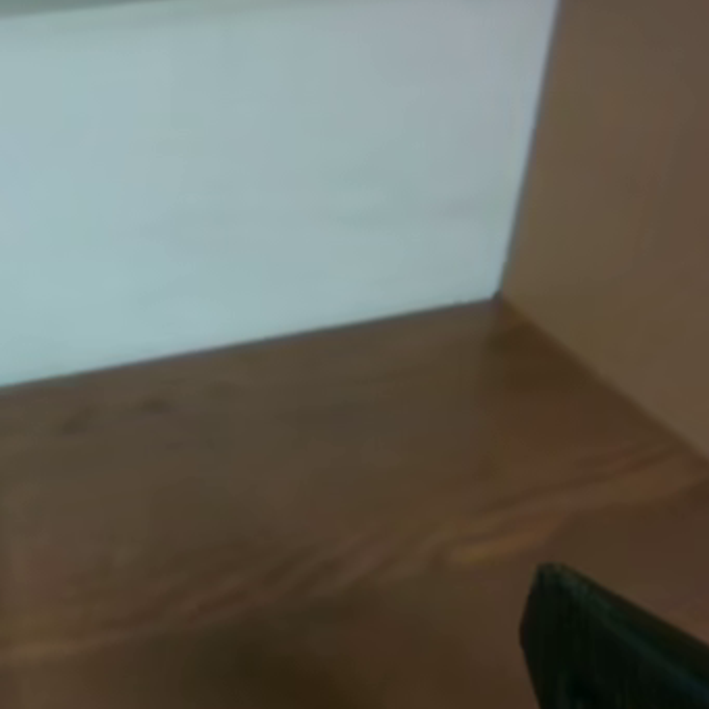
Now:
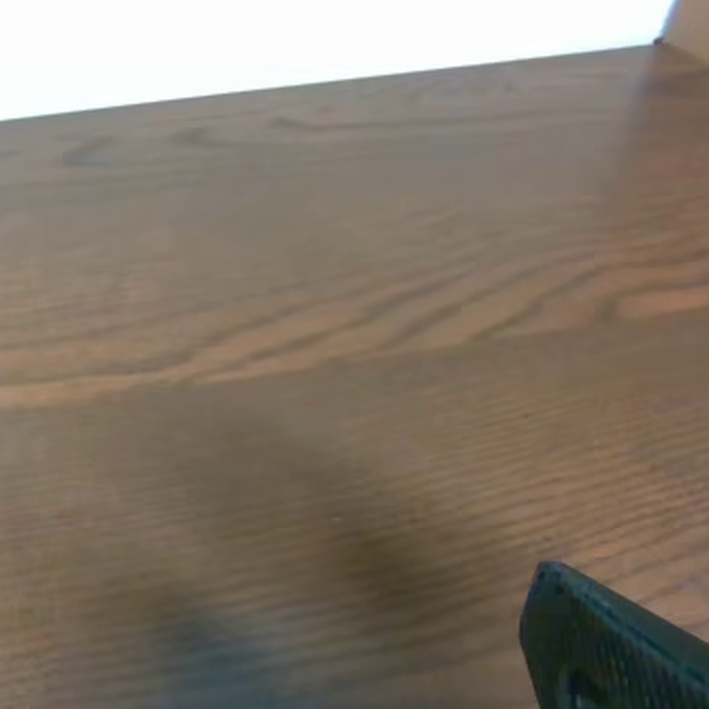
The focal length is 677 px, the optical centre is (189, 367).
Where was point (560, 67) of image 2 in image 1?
[424, 323]
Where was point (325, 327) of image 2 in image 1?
[252, 582]
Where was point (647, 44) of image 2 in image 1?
[489, 299]
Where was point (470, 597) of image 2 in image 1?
out of view
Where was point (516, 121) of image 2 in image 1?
[390, 381]
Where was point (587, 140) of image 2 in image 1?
[438, 399]
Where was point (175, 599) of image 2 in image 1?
out of view
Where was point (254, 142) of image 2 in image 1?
[200, 407]
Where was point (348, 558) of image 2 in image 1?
out of view
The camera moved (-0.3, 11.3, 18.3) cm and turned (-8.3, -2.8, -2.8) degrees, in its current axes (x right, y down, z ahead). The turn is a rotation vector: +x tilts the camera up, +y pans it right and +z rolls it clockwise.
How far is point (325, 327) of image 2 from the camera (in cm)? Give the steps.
Same point in image 1: (252, 582)
Lens distortion: small
Without the rotation = (252, 582) rotated by (8.3, 2.8, 2.8) degrees = (275, 482)
Parallax in y = 482 - 327 = 155 px
Pixels from centre = 482 - 367 = 115 px
Depth = (focal length * move down - pixels from centre * move ahead) / parallax = (677 * 11.3 - 115 * 18.3) / 155 = (7650.1 - 2104.5) / 155 = 5545.6 / 155 = 35.8 cm
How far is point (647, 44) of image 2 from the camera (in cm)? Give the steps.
Same point in image 1: (489, 299)
Lens distortion: small
Without the rotation = (489, 299) rotated by (8.3, 2.8, 2.8) degrees = (543, 211)
Parallax in y = 211 - 44 = 167 px
Pixels from centre = 211 - 367 = -156 px
Depth = (focal length * move down - pixels from centre * move ahead) / parallax = (677 * 11.3 - (-156) * 18.3) / 167 = (7650.1 - (-2854.8)) / 167 = 10504.9 / 167 = 62.9 cm
